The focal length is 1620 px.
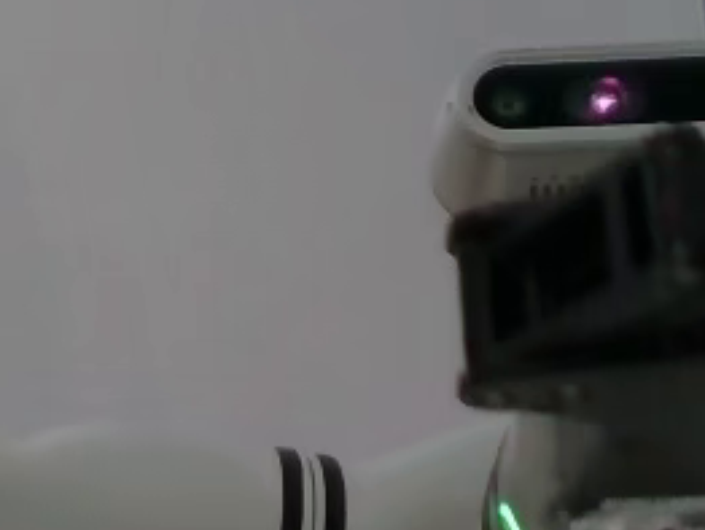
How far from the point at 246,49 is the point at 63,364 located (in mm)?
159

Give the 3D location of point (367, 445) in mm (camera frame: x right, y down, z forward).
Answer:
(6, 77, 698)

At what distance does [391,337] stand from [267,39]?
139 millimetres

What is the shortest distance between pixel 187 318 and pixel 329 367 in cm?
6.5

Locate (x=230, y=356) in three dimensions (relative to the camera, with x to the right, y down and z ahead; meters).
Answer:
(-0.053, 0.040, 0.701)

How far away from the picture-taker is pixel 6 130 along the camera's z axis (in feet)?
2.310

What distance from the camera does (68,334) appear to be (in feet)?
2.310

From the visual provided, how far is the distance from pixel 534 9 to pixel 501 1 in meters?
0.014

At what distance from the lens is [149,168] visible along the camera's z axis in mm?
701

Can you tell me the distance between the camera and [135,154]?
70.2cm

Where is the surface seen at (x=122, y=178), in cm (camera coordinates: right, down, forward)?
(-10.0, -3.7, 70.2)

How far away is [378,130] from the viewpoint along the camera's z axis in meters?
0.696

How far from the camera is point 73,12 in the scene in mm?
701

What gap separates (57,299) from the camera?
704 mm

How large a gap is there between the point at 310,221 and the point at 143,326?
86mm

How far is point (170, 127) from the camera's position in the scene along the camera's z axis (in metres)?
0.701

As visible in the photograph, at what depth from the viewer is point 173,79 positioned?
2.296 feet
